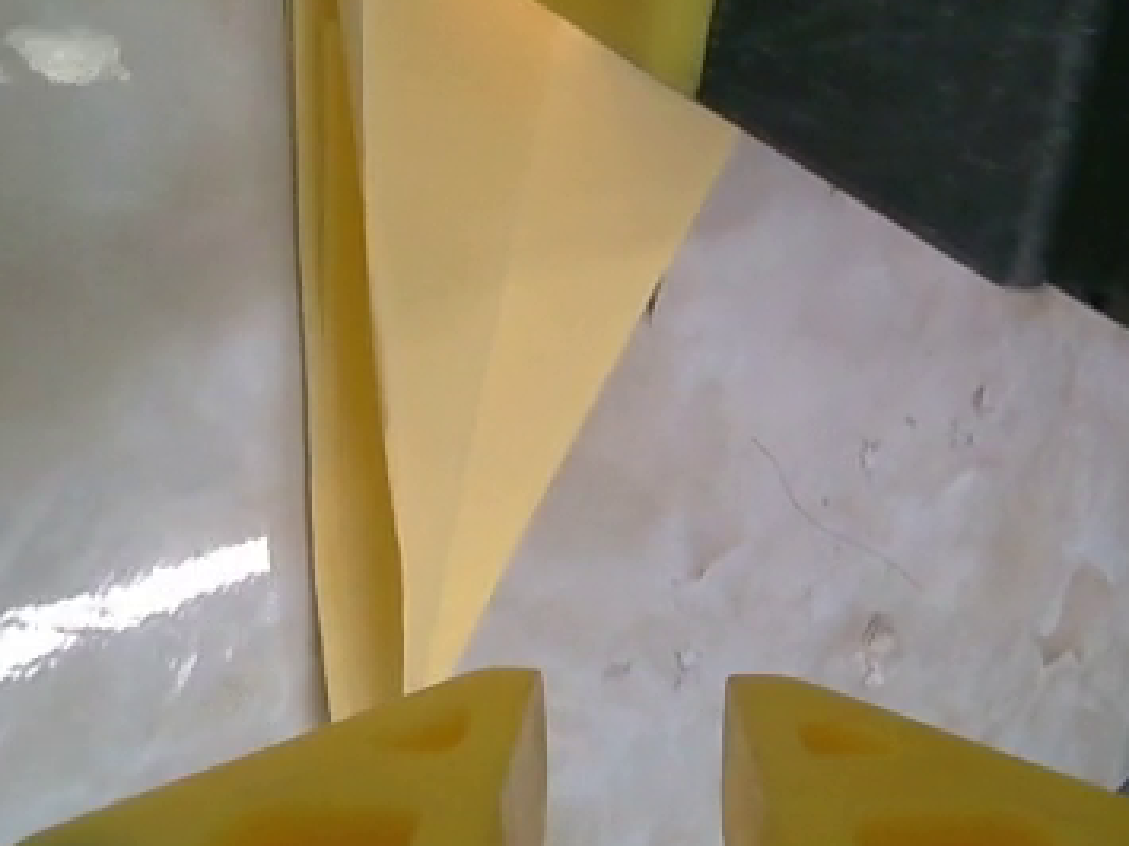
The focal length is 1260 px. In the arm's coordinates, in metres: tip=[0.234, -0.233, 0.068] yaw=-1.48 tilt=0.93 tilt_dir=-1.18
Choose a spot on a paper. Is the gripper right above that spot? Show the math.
Paper: pixel (504, 186)
Spot straight below the gripper: (210, 536)
Gap right in the picture ≈ 0.041 m
Gap up in the picture ≈ 0.031 m
Picture right, in the arm's axes = (cos(yaw), sin(yaw)) = (cos(-1.48), sin(-1.48)) = (0.091, -0.996)
Picture up, in the arm's axes = (-sin(yaw), cos(yaw)) = (0.996, 0.091)
Move = gap right · picture right + gap up · picture up = 0.041 · (0.091, -0.996) + 0.031 · (0.996, 0.091) = (0.035, -0.038) m
New position = tip + move = (0.234, -0.233) + (0.035, -0.038) = (0.269, -0.271) m
Distance to move = √(0.035² + (-0.038)²) = 0.052 m
Lined up (within 0.02 m)? 0.052 ≥ 0.02, so no
